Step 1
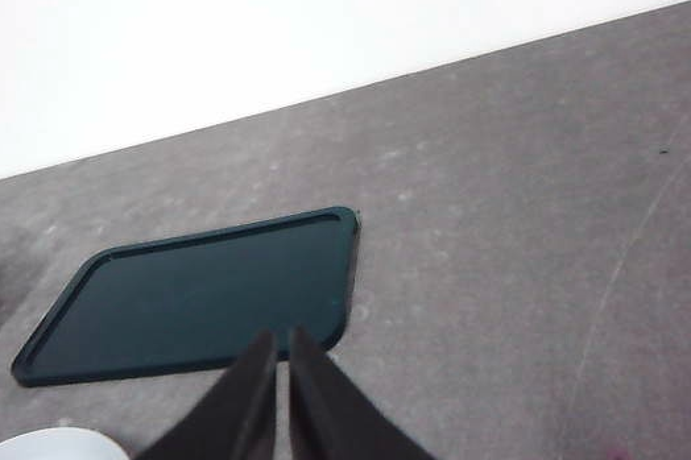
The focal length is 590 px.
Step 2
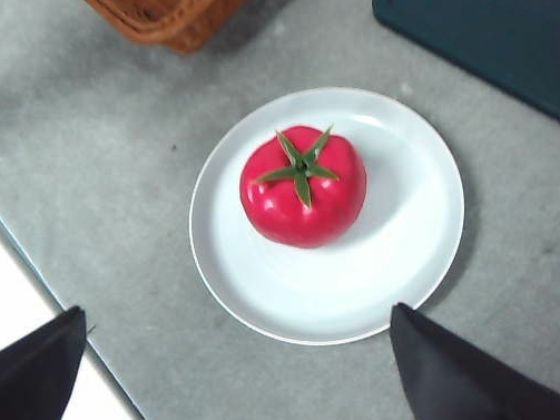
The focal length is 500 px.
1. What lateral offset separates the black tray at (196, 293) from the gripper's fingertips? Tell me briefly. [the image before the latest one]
2.6 inches to the left, approximately.
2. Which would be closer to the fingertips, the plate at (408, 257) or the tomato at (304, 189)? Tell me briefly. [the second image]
The tomato is nearer.
